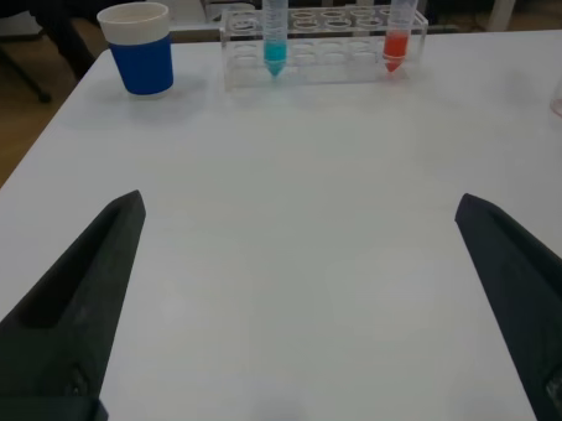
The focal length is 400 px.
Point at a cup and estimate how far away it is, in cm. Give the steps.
Pixel: (134, 22)
Edges: (111, 52), (169, 48)
Apparent span = sqrt((169 - 111)^2 + (52 - 48)^2) = 58 px
Actual span: about 6.4 cm
Distance from the camera = focal length * actual span / apparent span = 400 * 6.4 / 58 = 44.1 cm
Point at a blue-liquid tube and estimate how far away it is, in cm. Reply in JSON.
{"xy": [274, 50], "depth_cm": 47.7}
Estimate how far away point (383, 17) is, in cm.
50.2
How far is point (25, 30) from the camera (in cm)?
276.9
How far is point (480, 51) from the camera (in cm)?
57.9
